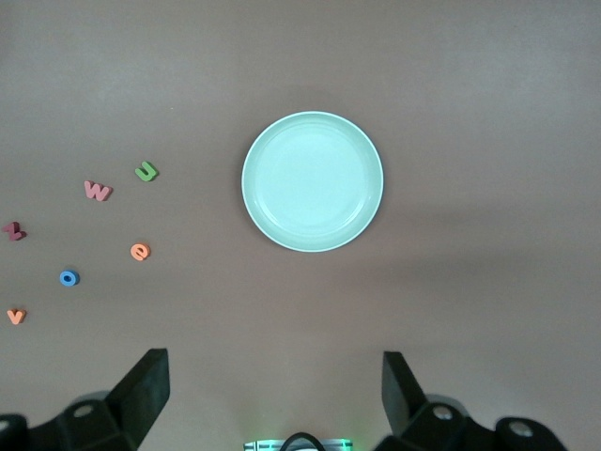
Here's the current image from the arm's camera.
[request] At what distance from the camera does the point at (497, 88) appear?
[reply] The camera is 50.4cm from the point at (497, 88).
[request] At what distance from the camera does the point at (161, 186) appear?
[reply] The camera is 53.3cm from the point at (161, 186).
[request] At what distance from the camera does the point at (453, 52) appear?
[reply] The camera is 49.2cm from the point at (453, 52).
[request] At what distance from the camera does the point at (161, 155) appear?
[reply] The camera is 52.2cm from the point at (161, 155).
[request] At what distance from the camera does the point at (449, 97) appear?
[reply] The camera is 50.7cm from the point at (449, 97).
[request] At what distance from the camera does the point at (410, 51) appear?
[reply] The camera is 49.1cm from the point at (410, 51).
